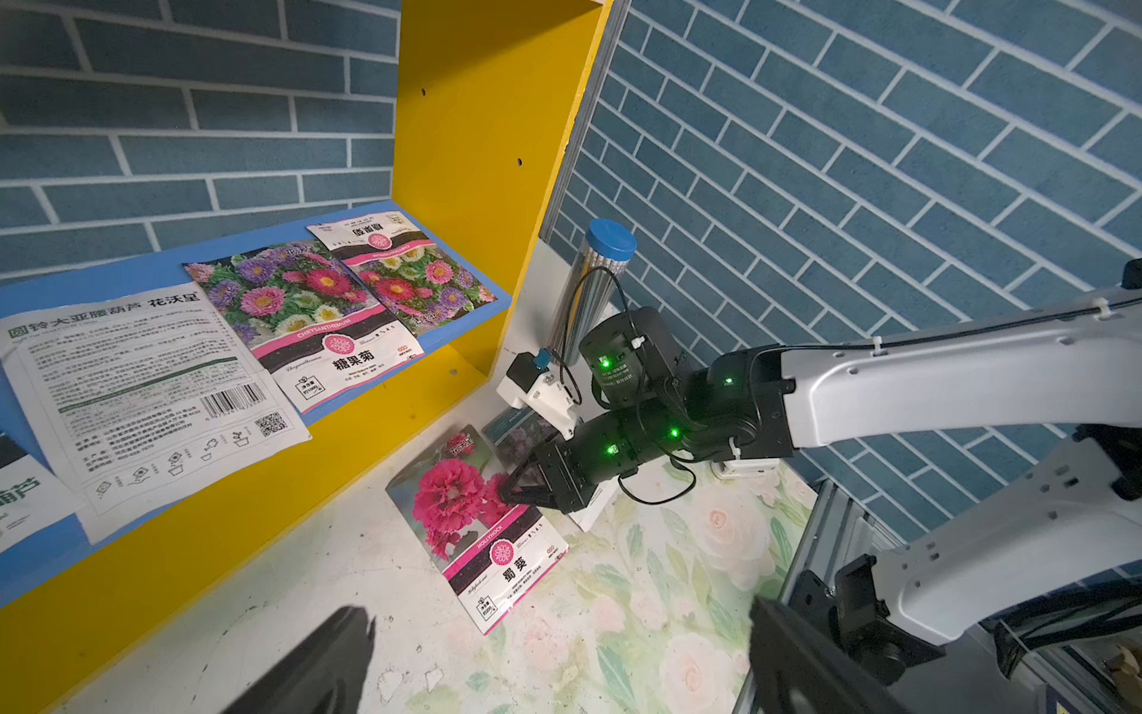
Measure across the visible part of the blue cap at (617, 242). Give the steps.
Physical span ≈ 6.6 cm
Edges: (587, 232), (636, 248)
Apparent span = √((636 - 587)² + (248 - 232)²) = 52 px
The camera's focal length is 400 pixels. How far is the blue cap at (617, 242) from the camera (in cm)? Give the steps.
Distance = focal length · physical span / apparent span = 400 · 6.6 / 52 = 50.8 cm
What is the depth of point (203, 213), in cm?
44.5
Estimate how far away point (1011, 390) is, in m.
0.220
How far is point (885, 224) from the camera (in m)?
0.533
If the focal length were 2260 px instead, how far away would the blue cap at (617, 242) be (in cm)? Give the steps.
Distance = focal length · physical span / apparent span = 2260 · 6.6 / 52 = 286.8 cm
